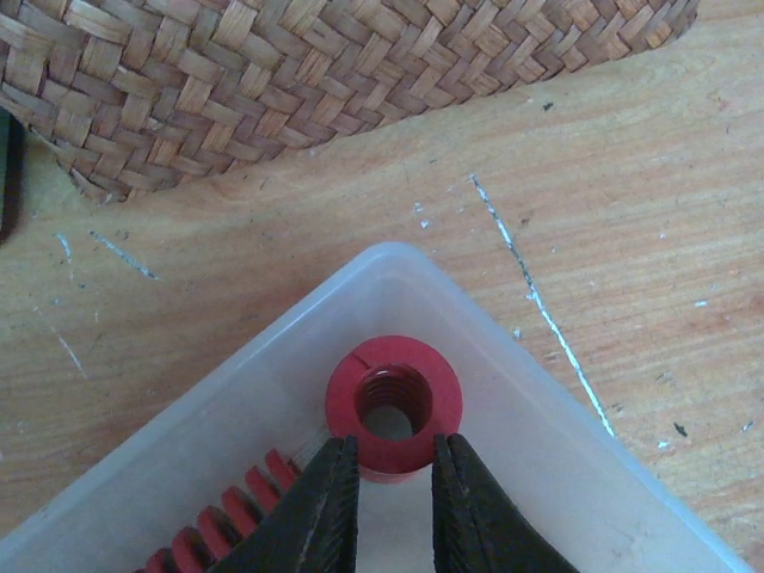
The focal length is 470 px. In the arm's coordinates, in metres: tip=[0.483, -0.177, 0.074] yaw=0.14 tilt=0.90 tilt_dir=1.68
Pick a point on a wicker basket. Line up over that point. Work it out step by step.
Wicker basket: at (300, 72)
Going straight down, the gripper lands at: (393, 456)
Offset right in the image: about -0.030 m
Offset up in the image: about 0.118 m
Image right, in the arm's axes = (cos(yaw), sin(yaw)) = (cos(0.14), sin(0.14)) = (0.990, 0.140)
Image up, in the arm's axes = (-sin(yaw), cos(yaw)) = (-0.140, 0.990)
Move = offset right * image right + offset up * image up = -0.030 * (0.990, 0.140) + 0.118 * (-0.140, 0.990) = (-0.046, 0.113) m
Target = tip + move = (0.483, -0.177) + (-0.046, 0.113) = (0.437, -0.064) m
Length of the move = sqrt((-0.046)^2 + 0.113^2) = 0.122 m
Lined up before moving (within 0.02 m)? 0.122 >= 0.02, so no
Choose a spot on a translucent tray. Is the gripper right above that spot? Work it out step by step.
Translucent tray: at (382, 256)
Going straight down, the gripper lands at: (393, 456)
Offset right in the image: about -0.003 m
Offset up in the image: about 0.077 m
Image right, in the arm's axes = (cos(yaw), sin(yaw)) = (cos(0.14), sin(0.14)) = (0.990, 0.140)
Image up, in the arm's axes = (-sin(yaw), cos(yaw)) = (-0.140, 0.990)
Move = offset right * image right + offset up * image up = -0.003 * (0.990, 0.140) + 0.077 * (-0.140, 0.990) = (-0.014, 0.076) m
Target = tip + move = (0.483, -0.177) + (-0.014, 0.076) = (0.469, -0.101) m
Length of the move = sqrt((-0.014)^2 + 0.076^2) = 0.077 m
Lined up (within 0.02 m)? 0.077 >= 0.02, so no
